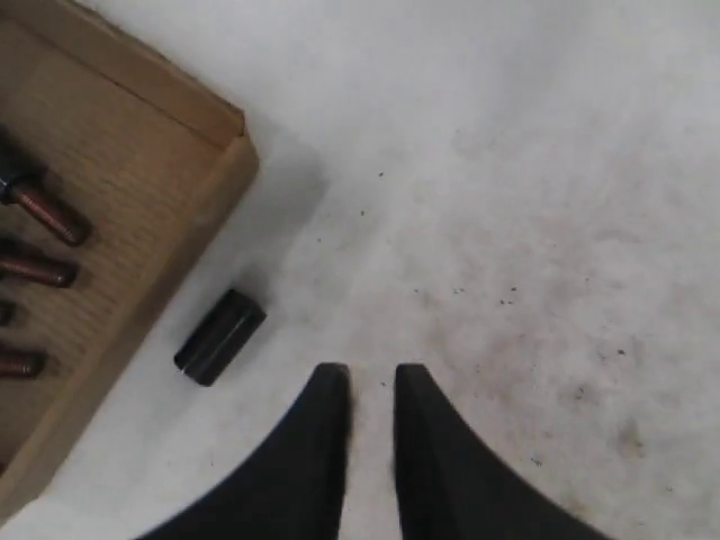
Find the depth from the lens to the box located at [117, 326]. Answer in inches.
Around 7.2 in.
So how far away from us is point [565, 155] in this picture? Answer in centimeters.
Around 23.7 cm.
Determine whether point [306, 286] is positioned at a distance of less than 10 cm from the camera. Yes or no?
No.
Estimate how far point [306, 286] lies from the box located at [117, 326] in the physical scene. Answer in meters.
Around 0.072 m.
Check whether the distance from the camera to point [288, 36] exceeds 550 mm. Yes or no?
No.
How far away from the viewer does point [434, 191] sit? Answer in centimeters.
Around 23.3 cm.
